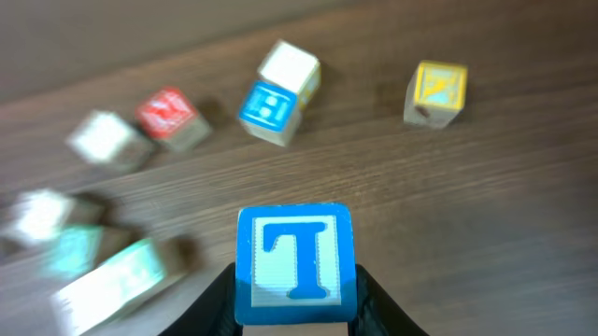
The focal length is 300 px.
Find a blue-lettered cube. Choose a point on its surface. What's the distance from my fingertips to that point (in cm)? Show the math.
Where the fingertips would meet: pixel (295, 278), depth ≈ 9.5 cm
Blue-lettered cube: pixel (295, 284), depth ≈ 8.0 cm
Forward = object depth - fingertip depth = 8.0 - 9.5 = -1.5 cm
Right of the fingertips ≈ 0.0 cm
Down from the fingertips ≈ -0.4 cm
Straight-line distance = sqrt(forward^2 + right^2 + down^2) = sqrt((-1.5)^2 + 0.0^2 + (-0.4)^2) = 1.6 cm
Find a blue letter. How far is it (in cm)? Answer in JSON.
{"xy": [304, 230], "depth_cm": 8.4}
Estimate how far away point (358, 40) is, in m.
0.249
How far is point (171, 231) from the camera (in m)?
0.222
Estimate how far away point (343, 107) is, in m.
0.234
